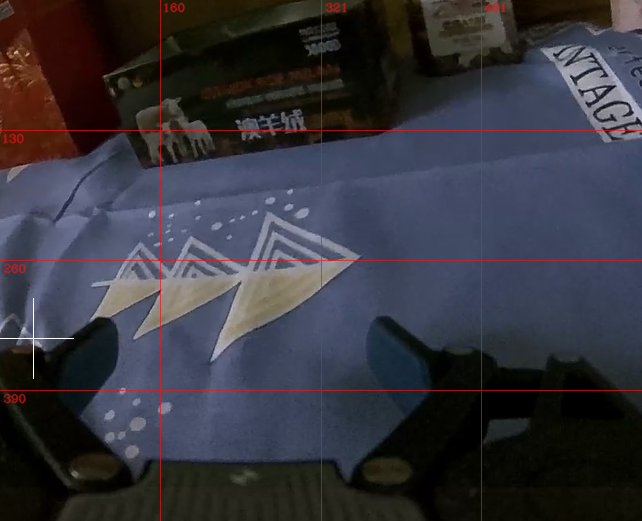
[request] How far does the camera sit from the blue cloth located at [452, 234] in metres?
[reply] 0.211 meters
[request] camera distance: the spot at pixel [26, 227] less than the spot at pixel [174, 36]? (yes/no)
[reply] yes
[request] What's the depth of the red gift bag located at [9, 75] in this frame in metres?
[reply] 0.387 meters
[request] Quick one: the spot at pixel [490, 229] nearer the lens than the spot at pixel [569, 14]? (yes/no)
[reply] yes
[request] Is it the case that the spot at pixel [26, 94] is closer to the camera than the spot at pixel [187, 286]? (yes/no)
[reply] no
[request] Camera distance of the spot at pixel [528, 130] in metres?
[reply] 0.261 meters
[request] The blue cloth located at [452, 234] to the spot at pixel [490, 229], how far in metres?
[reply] 0.017 meters
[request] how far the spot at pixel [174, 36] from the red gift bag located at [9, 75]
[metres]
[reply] 0.173 meters
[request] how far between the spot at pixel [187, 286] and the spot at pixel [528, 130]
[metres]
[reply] 0.207 meters
